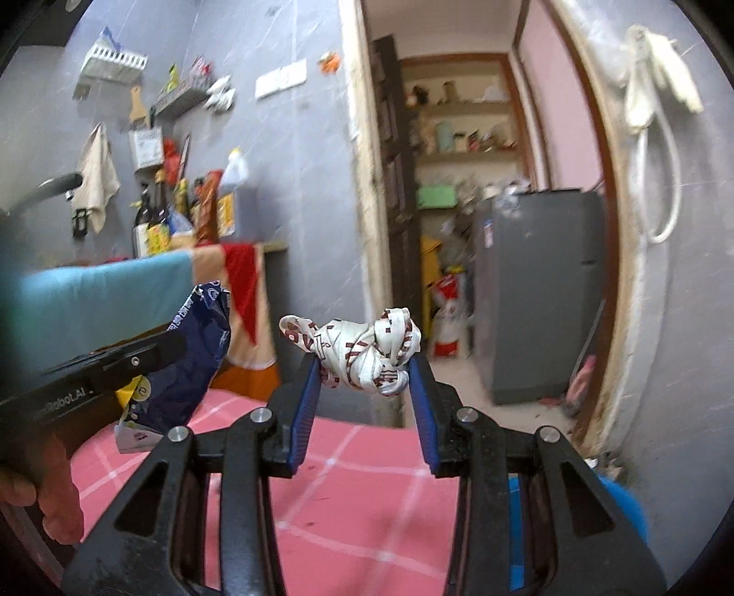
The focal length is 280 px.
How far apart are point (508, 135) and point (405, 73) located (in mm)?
889

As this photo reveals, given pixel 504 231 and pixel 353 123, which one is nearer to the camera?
pixel 353 123

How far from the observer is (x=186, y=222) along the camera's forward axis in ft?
2.193

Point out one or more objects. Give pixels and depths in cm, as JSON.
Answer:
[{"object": "pink checked tablecloth", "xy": [367, 495], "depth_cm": 21.9}]

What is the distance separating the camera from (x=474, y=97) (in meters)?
1.558

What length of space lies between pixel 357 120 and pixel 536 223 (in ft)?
2.287

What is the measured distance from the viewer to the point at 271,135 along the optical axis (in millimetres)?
681

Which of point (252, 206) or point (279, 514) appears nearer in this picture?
point (279, 514)

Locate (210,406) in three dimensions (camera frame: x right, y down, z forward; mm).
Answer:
(-242, 183, 376)

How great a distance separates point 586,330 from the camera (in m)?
0.847

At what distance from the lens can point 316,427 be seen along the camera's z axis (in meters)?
0.345

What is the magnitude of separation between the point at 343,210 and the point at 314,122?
0.863 ft

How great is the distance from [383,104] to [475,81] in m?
0.905

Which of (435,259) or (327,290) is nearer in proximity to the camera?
(327,290)

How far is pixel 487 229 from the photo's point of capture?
3.313 feet

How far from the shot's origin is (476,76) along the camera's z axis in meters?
1.515

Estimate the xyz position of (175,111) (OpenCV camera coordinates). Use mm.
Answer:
(-702, -681, 724)

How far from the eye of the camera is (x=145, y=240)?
63.5cm
